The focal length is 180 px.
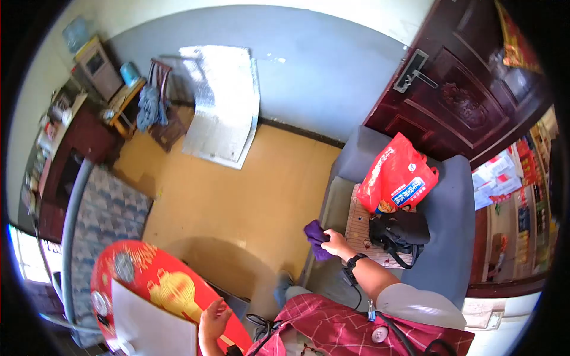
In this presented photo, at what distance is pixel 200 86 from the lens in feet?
3.90

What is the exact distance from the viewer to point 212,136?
4.399 feet

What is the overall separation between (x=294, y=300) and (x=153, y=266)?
548 millimetres

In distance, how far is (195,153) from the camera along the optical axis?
4.297ft

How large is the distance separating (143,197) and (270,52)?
126.1cm

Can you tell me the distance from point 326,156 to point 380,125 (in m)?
0.55

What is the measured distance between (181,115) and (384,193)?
65.33 inches

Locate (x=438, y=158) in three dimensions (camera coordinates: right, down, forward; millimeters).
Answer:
(863, -122, 756)

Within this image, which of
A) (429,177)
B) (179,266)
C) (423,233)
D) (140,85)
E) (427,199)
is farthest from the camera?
(140,85)

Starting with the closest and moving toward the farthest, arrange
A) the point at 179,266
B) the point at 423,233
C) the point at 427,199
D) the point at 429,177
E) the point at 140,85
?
1. the point at 179,266
2. the point at 423,233
3. the point at 429,177
4. the point at 427,199
5. the point at 140,85

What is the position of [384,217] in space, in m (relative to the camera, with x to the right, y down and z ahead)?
(0.506, 0.193, 0.819)

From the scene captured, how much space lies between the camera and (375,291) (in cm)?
33.0

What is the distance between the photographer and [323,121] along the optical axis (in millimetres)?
1210

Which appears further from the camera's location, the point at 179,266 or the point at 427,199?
the point at 427,199

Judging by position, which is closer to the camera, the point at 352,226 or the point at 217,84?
the point at 352,226

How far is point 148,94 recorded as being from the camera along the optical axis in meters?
0.91

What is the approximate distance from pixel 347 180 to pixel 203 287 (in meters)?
0.88

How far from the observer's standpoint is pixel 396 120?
2.529 feet

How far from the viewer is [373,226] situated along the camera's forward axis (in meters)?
0.82

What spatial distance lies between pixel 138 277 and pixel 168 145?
110.7cm

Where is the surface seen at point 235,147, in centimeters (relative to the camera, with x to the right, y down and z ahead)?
(-37.9, -24.5, 132.9)

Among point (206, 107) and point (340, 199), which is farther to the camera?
point (206, 107)

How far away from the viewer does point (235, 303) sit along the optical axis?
0.88m
